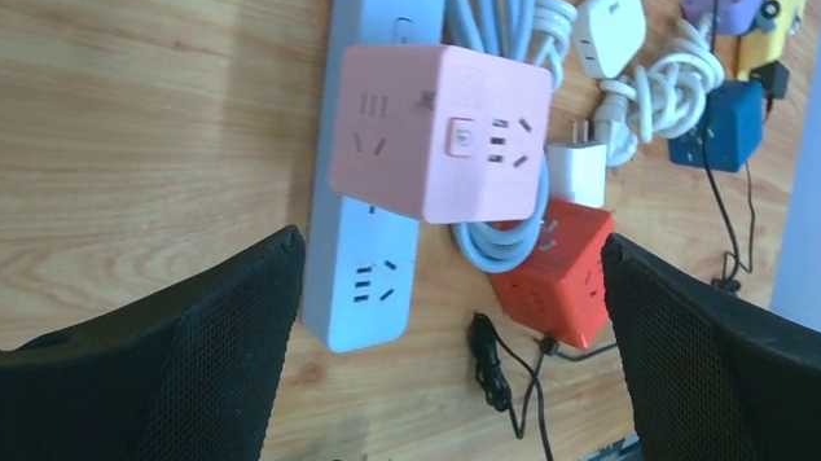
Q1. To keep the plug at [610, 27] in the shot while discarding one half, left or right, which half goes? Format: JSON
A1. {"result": "left"}

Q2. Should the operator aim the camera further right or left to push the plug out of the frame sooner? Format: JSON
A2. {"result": "left"}

